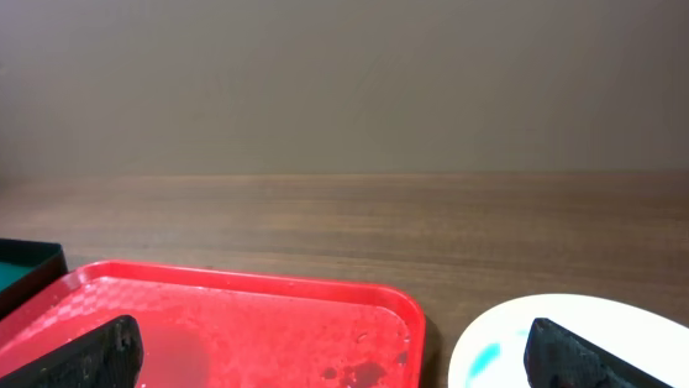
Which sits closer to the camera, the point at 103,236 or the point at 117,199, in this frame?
point at 103,236
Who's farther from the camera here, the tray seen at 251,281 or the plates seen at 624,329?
tray
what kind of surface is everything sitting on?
It's all on a brown wood-look surface.
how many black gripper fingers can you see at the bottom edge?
There are two gripper fingers in view.
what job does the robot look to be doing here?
probably clearing or cleaning dishes
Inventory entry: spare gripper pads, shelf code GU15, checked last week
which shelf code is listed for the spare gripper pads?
The shelf code is GU15.
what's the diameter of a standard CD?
12 cm
